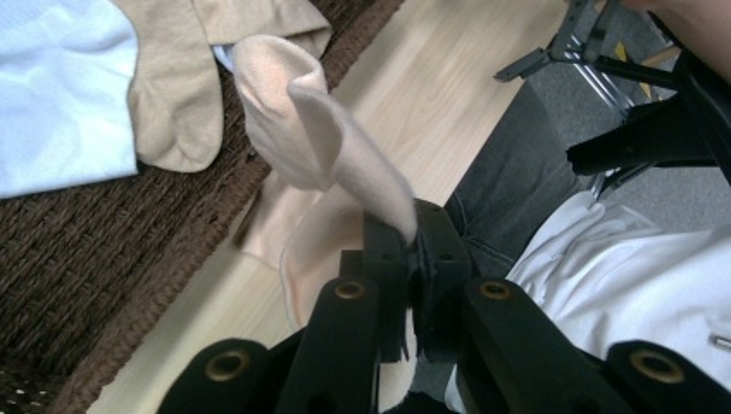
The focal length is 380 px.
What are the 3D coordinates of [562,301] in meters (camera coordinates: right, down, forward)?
(0.204, 0.097, 0.385)

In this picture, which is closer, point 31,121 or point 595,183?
point 31,121

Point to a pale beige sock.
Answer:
(318, 147)

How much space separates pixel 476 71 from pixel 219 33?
238 millimetres

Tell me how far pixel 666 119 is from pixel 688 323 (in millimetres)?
275

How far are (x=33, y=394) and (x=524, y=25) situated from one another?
1.633 ft

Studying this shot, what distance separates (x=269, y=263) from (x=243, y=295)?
0.032m

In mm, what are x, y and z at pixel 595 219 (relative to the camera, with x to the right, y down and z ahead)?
(294, 16, 476)

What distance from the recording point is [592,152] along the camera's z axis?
579 mm

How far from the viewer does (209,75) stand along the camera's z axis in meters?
0.263

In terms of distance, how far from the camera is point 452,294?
7.7 cm

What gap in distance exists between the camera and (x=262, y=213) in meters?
0.296

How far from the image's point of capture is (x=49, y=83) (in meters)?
0.232

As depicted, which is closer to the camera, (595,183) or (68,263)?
(68,263)

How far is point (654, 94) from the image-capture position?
1.506m

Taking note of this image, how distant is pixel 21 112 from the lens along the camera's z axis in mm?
226

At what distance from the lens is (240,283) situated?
0.291m
